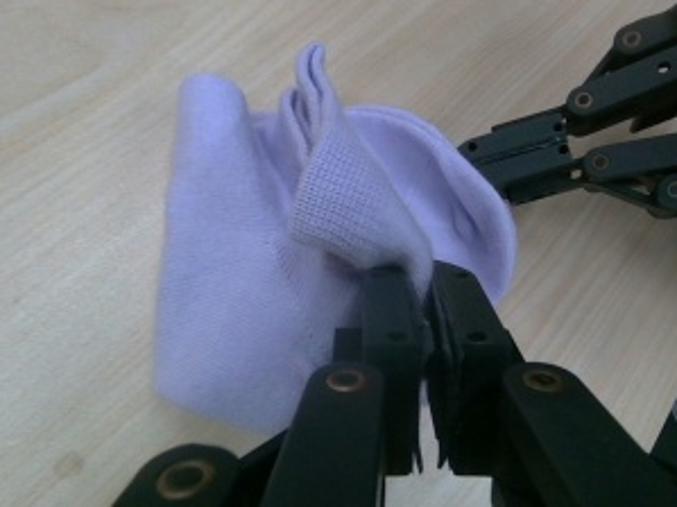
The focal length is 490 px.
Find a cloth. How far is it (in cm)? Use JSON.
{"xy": [324, 191], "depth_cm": 9.8}
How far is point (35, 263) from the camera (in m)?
0.13
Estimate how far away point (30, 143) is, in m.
0.13
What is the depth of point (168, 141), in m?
0.15
